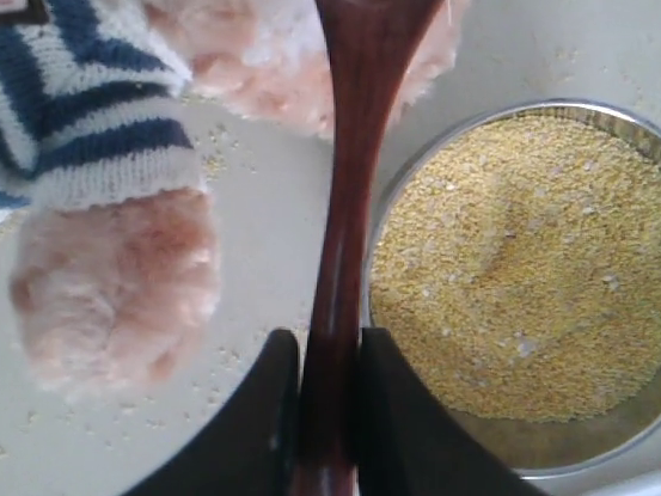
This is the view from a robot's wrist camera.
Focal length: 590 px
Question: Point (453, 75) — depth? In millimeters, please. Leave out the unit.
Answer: 263

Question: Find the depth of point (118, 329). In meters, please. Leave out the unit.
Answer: 0.131

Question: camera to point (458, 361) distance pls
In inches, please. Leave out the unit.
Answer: 9.6

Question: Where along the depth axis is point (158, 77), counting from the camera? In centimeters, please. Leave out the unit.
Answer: 15.7

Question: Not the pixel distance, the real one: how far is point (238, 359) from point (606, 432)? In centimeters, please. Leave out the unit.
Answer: 15.4

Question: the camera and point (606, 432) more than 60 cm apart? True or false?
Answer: false

